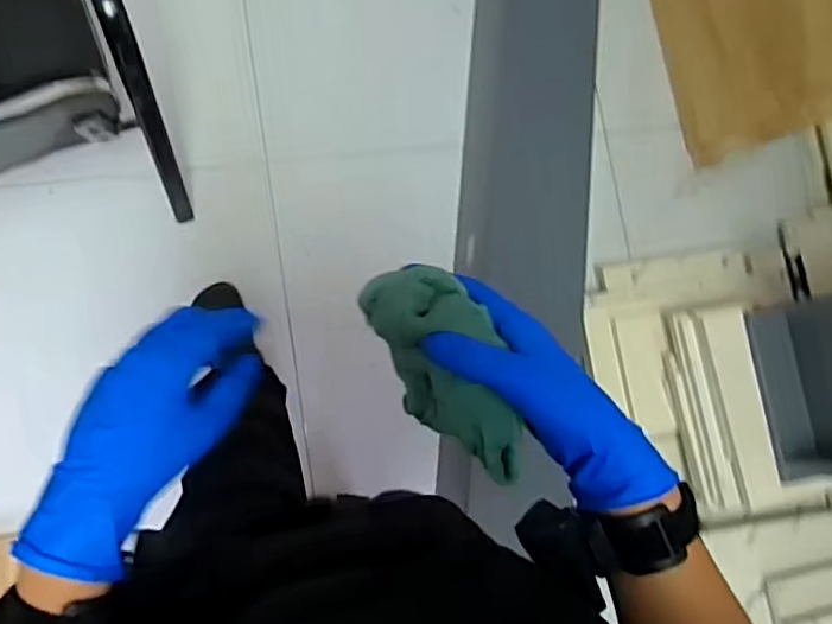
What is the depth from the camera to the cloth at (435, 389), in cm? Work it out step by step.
Edges: (407, 265), (504, 485)
Real size parallel to the image plane ≈ 14.9 cm
Apparent size = sqrt((504 - 407)^2 + (485 - 265)^2) = 240 px
Focal length ≈ 700 px
Depth = focal length * real size / apparent size = 700 * 14.9 / 240 = 43.5 cm
